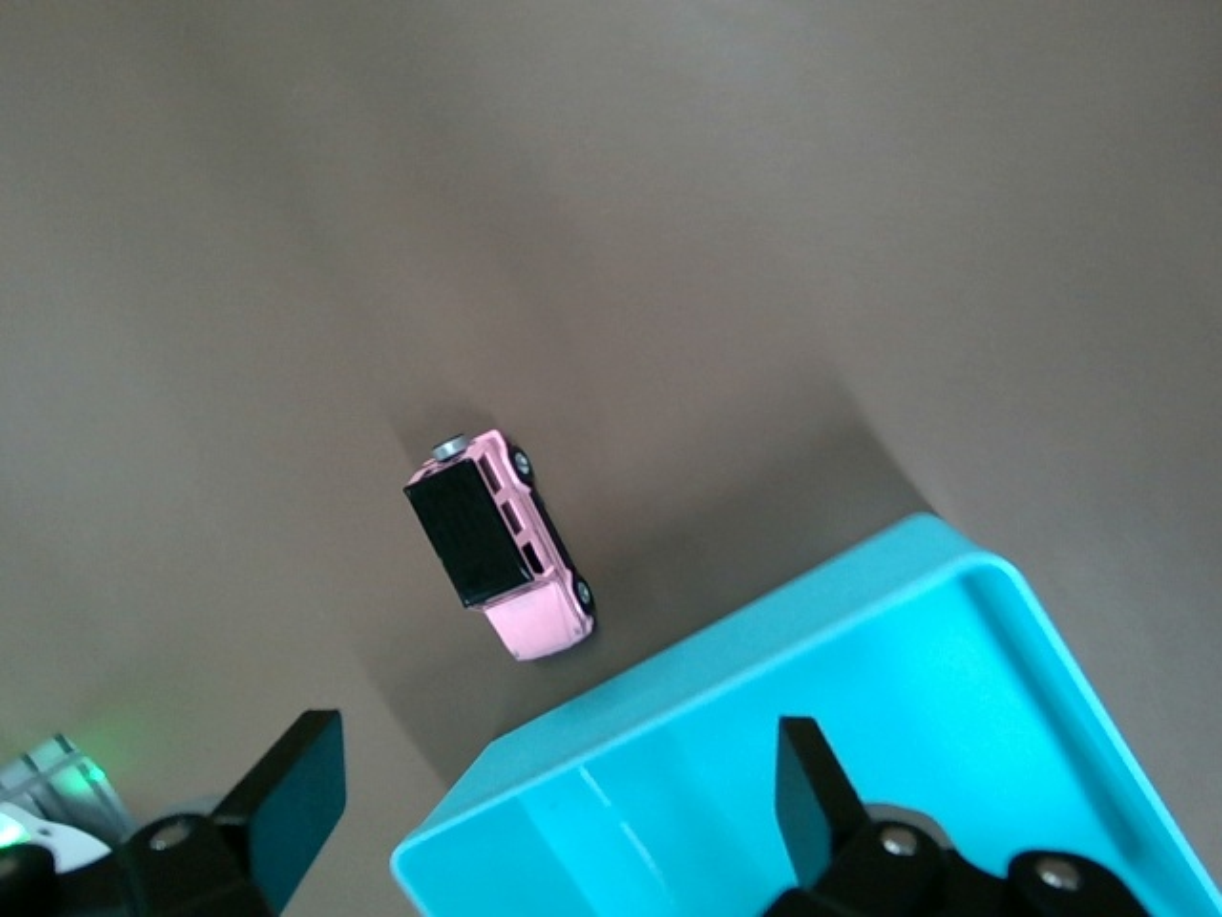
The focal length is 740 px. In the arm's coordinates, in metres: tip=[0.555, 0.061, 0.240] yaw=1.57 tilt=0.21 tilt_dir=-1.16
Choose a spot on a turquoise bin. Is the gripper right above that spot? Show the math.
Turquoise bin: pixel (625, 803)
Where the gripper would land: (679, 482)
Gap right in the image: about -0.032 m
Gap up in the image: about -0.201 m
Image right, in the arm's axes = (cos(yaw), sin(yaw)) = (cos(1.57), sin(1.57)) = (0.001, 1.000)
Image up, in the arm's axes = (-sin(yaw), cos(yaw)) = (-1.000, 0.001)
Move = gap right * image right + gap up * image up = -0.032 * (0.001, 1.000) + (-0.201) * (-1.000, 0.001) = (0.201, -0.032) m
Goal = tip + move = (0.555, 0.061) + (0.201, -0.032) = (0.756, 0.029) m
Length of the move = sqrt(0.201^2 + (-0.032)^2) = 0.204 m
Lined up (within 0.02 m)? 0.204 >= 0.02, so no
